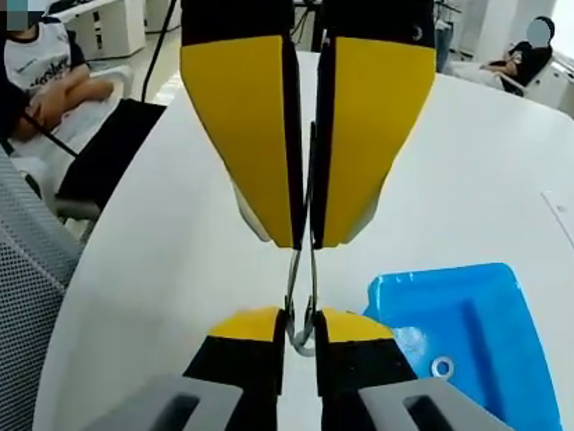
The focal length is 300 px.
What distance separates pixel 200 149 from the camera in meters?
0.33

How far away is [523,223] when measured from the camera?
283 mm

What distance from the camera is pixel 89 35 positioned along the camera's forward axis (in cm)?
243.7

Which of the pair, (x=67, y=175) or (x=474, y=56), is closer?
(x=67, y=175)

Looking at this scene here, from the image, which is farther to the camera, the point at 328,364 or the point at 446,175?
the point at 446,175

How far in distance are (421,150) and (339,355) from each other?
35.9cm

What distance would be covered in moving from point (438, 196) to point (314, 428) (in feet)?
0.89

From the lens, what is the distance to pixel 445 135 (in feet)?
1.32

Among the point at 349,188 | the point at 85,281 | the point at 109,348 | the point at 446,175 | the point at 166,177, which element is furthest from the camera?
the point at 446,175

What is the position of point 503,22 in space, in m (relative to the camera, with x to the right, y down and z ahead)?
(2.886, -2.464, 2.464)

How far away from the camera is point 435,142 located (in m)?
0.38

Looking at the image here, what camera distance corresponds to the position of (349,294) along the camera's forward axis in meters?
0.22

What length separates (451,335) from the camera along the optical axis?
0.19m

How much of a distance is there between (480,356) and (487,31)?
4.62m

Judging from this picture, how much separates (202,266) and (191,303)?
34mm

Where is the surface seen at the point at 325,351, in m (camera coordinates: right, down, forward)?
(0.011, 0.041, 0.082)

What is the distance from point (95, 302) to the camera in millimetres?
194

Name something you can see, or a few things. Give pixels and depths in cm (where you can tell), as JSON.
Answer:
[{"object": "tweezers", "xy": [299, 285]}, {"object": "blue container", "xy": [496, 312], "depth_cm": 18.1}, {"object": "seated person", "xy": [25, 61]}]
